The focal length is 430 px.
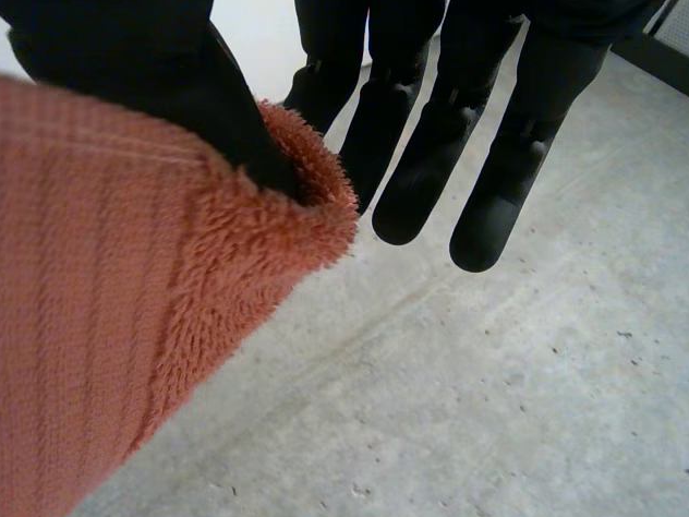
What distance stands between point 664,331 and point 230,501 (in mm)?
763

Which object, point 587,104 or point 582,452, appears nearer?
point 582,452

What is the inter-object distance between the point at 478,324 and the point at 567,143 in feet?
1.74

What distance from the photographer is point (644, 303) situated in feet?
2.55

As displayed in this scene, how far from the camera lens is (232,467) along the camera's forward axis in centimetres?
59.8

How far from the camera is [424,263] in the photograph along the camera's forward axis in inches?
31.31

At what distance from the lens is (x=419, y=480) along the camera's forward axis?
1.983ft

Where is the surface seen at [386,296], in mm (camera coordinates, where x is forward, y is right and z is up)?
(755, 73, -66)

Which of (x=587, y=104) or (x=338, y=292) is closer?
(x=338, y=292)

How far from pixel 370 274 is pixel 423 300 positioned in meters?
0.10

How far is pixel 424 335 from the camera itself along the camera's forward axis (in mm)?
720

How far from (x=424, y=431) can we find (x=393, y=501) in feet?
0.35

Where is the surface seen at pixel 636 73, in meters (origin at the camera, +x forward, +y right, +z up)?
(1.134, 0.777, 0.492)

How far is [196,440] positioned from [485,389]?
1.453 ft

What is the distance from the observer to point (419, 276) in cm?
77.9

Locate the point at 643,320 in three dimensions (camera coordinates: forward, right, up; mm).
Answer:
(760, 532, -110)

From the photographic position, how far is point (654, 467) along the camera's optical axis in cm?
63.2

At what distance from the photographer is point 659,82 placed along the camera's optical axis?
3.684ft

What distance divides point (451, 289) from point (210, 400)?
44.1 centimetres

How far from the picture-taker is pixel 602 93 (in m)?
1.08
